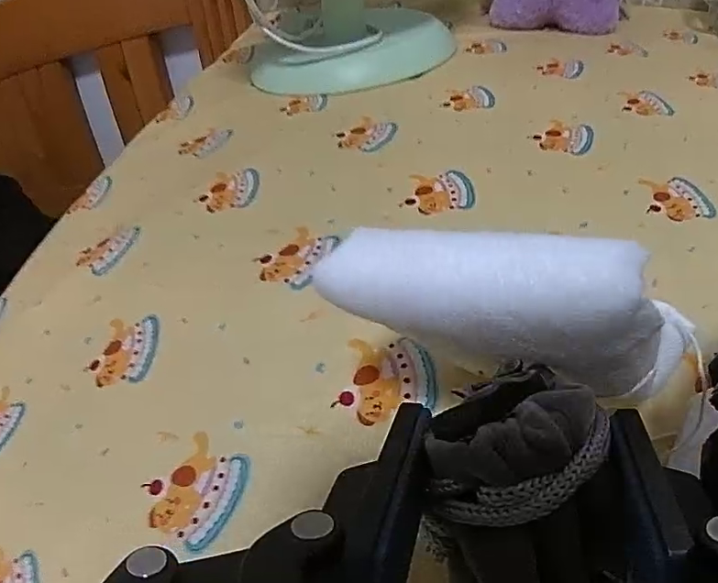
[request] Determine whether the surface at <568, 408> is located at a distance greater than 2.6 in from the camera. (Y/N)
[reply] Y
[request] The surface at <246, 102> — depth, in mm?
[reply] Around 413 mm
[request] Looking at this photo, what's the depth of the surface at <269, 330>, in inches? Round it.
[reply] Around 9 in
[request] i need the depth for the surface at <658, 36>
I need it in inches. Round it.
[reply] Around 17 in
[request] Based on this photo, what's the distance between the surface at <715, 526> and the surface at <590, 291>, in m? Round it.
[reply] Around 0.05 m
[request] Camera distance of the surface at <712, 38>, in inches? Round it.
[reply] Around 16 in
